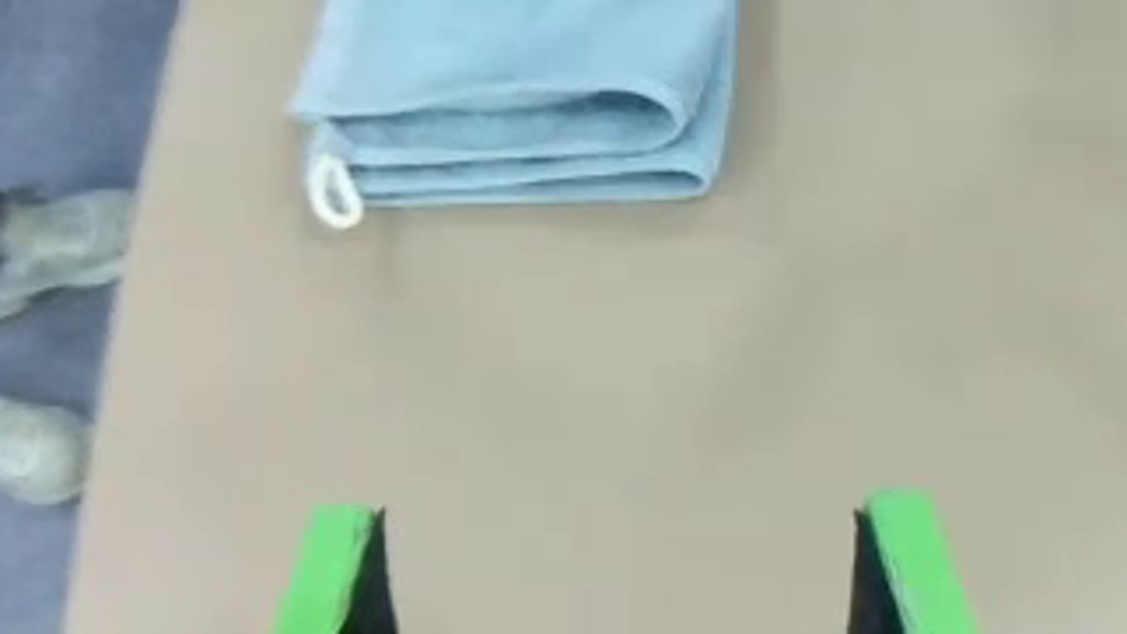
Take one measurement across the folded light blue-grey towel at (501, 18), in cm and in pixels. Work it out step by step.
Actual size ≈ 18.0 cm
Edges: (321, 23), (737, 12)
Size in pixels = √((737 - 321)² + (23 - 12)²) = 416 px
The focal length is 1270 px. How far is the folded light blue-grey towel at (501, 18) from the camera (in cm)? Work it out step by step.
Distance = focal length × actual size / size in pixels = 1270 × 18.0 / 416 = 55.0 cm
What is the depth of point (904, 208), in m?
0.48
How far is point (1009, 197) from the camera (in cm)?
47.6
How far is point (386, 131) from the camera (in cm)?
52.0
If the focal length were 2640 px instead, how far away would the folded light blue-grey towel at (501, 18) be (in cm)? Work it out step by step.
Distance = focal length × actual size / size in pixels = 2640 × 18.0 / 416 = 114.2 cm
